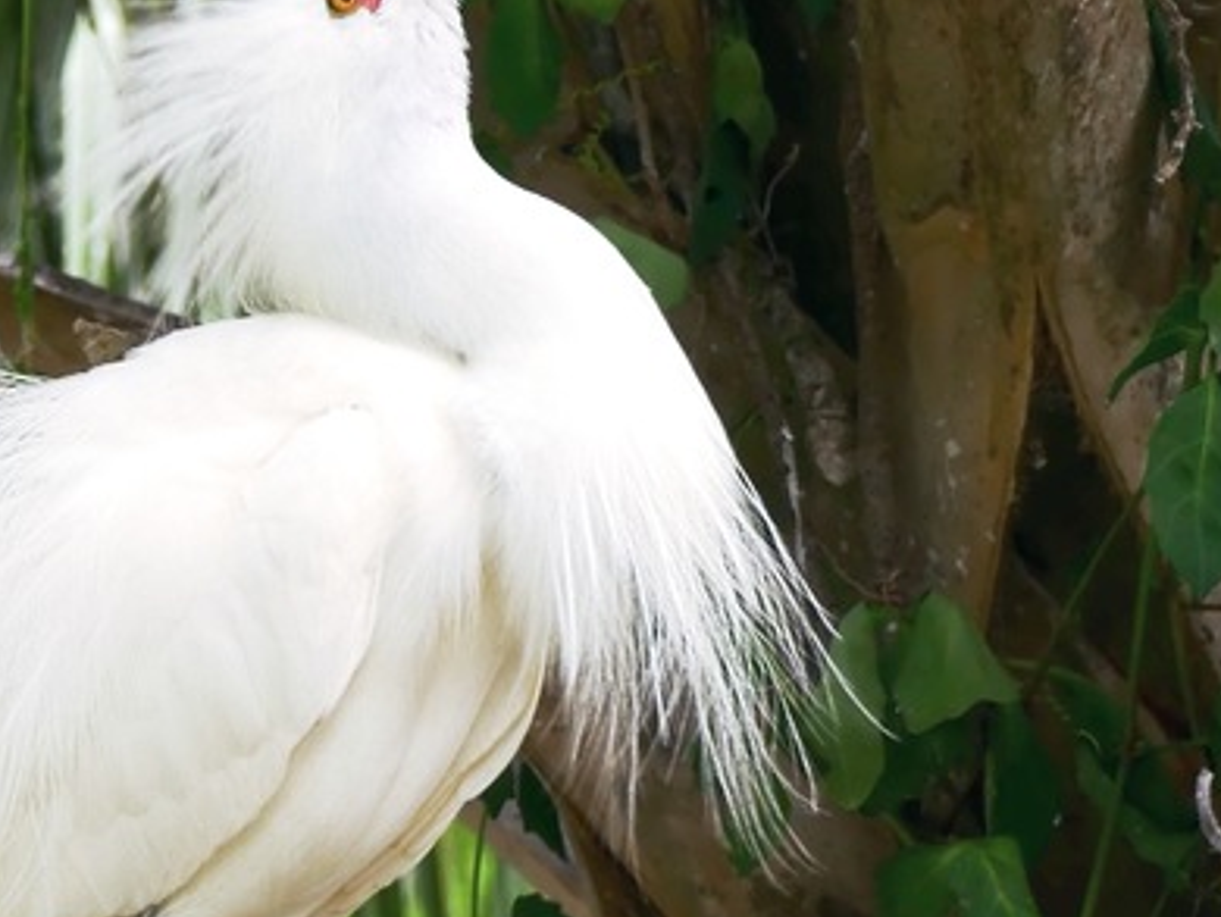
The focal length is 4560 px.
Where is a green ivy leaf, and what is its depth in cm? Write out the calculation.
Location: (1206, 486)
Opposite edges: (1200, 383), (1206, 593)
Size in the image = √((1206 − 1200)² + (593 − 383)²) = 210 px
Real size ≈ 7.0 cm
Distance from the camera = focal length × real size ÷ size in the image = 4560 × 7.0 ÷ 210 = 152.0 cm
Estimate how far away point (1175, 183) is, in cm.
168.3
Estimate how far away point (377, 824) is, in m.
1.531
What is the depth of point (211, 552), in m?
1.526
